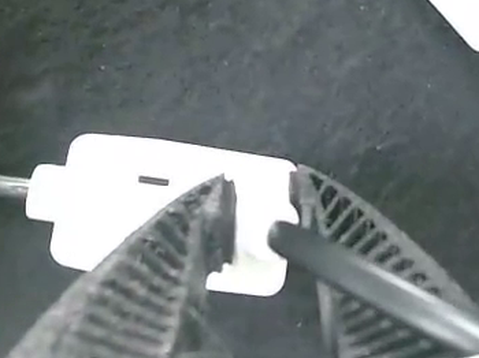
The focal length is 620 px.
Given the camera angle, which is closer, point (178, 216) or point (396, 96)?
point (178, 216)

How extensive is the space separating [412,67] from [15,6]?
0.095 meters

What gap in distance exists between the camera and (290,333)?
0.157 metres

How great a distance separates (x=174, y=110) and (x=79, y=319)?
0.067 metres

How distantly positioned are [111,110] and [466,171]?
88 mm

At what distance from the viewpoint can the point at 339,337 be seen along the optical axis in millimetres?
91

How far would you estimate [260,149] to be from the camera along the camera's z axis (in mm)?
151

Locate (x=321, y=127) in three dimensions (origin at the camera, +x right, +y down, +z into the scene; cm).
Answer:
(2.0, -1.2, 15.1)

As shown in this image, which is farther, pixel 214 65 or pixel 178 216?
pixel 214 65

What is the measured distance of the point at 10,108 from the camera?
150 mm

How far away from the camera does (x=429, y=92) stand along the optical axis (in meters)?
0.150

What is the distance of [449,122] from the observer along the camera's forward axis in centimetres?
15.1

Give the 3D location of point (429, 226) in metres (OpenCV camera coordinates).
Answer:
(0.047, 0.012, 0.154)

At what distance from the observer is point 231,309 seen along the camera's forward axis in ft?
0.512

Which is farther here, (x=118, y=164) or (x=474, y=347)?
(x=118, y=164)

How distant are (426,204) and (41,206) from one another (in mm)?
91

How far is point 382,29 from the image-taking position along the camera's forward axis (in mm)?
148
